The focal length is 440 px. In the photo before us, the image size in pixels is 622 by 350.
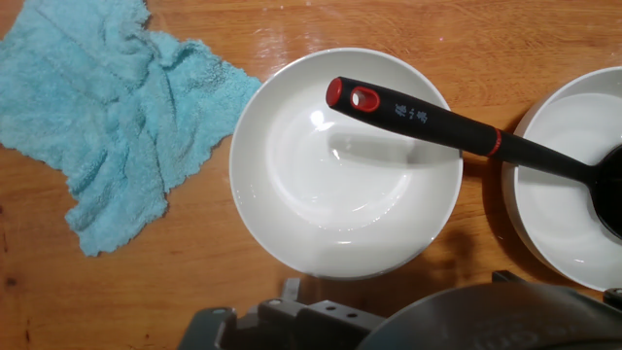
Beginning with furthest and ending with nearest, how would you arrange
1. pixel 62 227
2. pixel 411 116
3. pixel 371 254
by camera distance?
pixel 62 227 > pixel 371 254 > pixel 411 116

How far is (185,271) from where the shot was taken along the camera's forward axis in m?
0.427

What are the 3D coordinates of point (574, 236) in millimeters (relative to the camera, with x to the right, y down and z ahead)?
(238, 55, 408)

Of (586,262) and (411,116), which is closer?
(411,116)

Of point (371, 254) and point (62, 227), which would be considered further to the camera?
point (62, 227)

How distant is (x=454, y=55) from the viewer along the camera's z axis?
423mm

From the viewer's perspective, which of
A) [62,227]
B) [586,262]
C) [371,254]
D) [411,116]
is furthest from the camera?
[62,227]

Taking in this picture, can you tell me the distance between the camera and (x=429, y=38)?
42.2 centimetres

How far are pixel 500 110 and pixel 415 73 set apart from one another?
131 mm

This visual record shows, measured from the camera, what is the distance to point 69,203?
424 mm

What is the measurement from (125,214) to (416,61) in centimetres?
31.4

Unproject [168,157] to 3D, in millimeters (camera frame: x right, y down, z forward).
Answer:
(-140, -19, 415)

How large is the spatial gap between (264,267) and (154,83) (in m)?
0.203

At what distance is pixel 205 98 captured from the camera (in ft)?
1.374

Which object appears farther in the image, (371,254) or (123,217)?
(123,217)

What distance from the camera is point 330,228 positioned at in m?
0.412

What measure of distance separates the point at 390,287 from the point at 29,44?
41.5cm

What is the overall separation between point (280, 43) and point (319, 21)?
4.2 centimetres

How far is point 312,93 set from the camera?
392mm

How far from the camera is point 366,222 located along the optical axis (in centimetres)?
41.2

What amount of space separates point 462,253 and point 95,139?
36.6 cm

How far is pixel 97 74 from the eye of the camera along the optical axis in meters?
0.409

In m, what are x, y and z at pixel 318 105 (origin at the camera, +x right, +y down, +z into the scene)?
(0.001, -0.066, 0.404)
